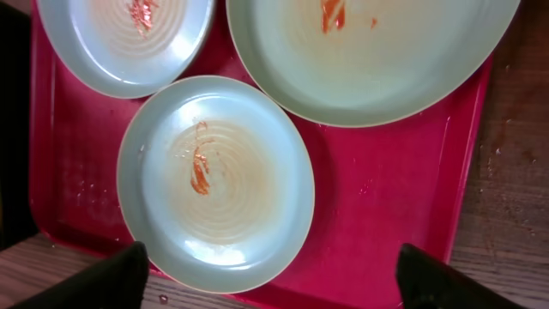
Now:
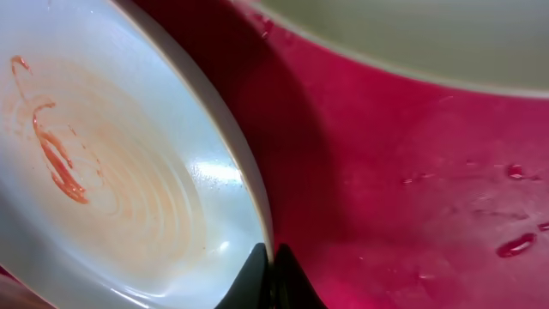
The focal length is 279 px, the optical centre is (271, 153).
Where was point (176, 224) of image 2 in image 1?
[229, 194]
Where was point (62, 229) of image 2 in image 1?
[154, 209]
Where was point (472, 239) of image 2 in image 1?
[352, 188]
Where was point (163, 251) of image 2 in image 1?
[216, 214]
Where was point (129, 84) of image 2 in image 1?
[226, 127]
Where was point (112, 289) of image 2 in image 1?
[173, 250]
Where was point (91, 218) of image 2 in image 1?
[178, 197]
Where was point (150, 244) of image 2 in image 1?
[210, 210]
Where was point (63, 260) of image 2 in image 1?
[148, 229]
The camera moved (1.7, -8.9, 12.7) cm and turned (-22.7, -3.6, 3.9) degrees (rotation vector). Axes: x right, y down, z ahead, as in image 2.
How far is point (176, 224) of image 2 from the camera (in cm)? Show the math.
Same point in image 1: (229, 194)
Lens distortion: small
With the camera's turn undone = (229, 194) rotated by (22.7, 3.6, -3.9) degrees = (245, 84)
Disparity in y = 84 - 224 = -140 px
Pixels from centre = 84 - 153 = -69 px
Depth = (focal length * move down - pixels from centre * move ahead) / disparity = (279 * (-8.9) - (-69) * 12.7) / (-140) = (-2483.1 - (-876.3)) / (-140) = -1606.8 / (-140) = 11.5 cm
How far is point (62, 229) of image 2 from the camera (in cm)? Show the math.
Same point in image 1: (154, 209)
Lens distortion: small
With the camera's turn undone = (154, 209) rotated by (22.7, 3.6, -3.9) degrees = (175, 104)
Disparity in y = 104 - 229 = -125 px
Pixels from centre = 104 - 153 = -49 px
Depth = (focal length * move down - pixels from centre * move ahead) / disparity = (279 * (-8.9) - (-49) * 12.7) / (-125) = (-2483.1 - (-622.3)) / (-125) = -1860.8 / (-125) = 14.9 cm
